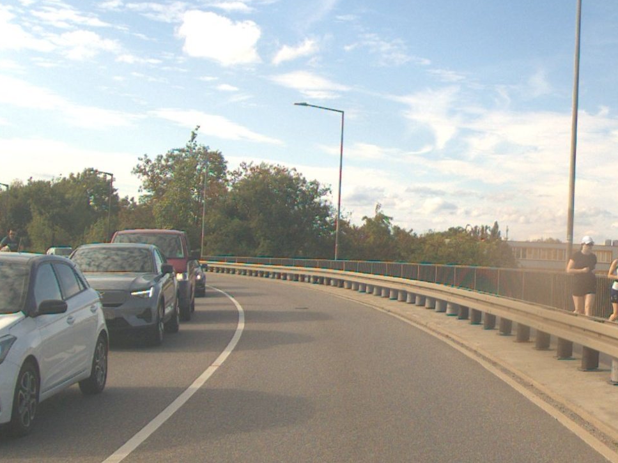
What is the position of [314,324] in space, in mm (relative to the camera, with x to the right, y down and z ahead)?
(109, 1847, 21614)

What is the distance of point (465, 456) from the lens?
25.3ft

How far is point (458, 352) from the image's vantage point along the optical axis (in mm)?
15494

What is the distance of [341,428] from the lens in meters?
9.04

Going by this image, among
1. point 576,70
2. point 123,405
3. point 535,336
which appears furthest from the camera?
point 576,70

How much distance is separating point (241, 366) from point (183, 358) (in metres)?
1.66

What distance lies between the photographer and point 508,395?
36.1 ft

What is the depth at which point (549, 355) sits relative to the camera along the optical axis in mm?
14226

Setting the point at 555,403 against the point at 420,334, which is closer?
the point at 555,403

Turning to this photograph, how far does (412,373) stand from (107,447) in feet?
18.5

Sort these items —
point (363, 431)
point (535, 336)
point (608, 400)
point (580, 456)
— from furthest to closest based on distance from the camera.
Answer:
1. point (535, 336)
2. point (608, 400)
3. point (363, 431)
4. point (580, 456)

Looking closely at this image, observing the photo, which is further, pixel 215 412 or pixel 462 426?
pixel 215 412

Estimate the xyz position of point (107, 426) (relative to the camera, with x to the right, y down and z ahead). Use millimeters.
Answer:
(-1762, 1640, 9343)

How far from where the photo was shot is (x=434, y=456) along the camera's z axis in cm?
779

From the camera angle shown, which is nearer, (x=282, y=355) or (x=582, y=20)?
(x=282, y=355)

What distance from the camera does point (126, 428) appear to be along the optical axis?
9272 millimetres

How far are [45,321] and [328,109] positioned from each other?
148ft

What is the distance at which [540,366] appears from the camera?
1307cm

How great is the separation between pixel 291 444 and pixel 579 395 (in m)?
3.59

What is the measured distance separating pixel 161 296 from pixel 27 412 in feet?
26.4

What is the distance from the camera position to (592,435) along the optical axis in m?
8.48

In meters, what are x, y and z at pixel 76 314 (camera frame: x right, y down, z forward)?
(-2.28, 0.78, 10.51)

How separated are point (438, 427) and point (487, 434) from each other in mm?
551
